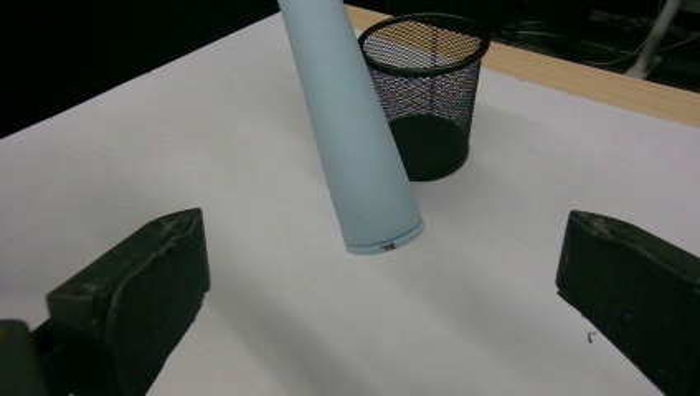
Distance of point x=669, y=23 from the lens? Use a full sentence.
The camera is separated from point x=669, y=23 by 116.9 centimetres.
Distance of point x=263, y=48 from the lens? Use a full sentence.
The camera is separated from point x=263, y=48 by 49.4 centimetres.
Distance of point x=354, y=273 from the lens? Use a full sentence.
The camera is separated from point x=354, y=273 by 23.9 centimetres.
Distance of point x=543, y=99 from the lens? Use a full sentence.
The camera is separated from point x=543, y=99 by 33.8 centimetres.
Distance of point x=157, y=157 from the lens? Use a full sentence.
The camera is separated from point x=157, y=157 by 35.5 centimetres.
Distance of point x=418, y=315 from the lens? Use a full sentence.
The camera is separated from point x=418, y=315 by 21.4 centimetres.
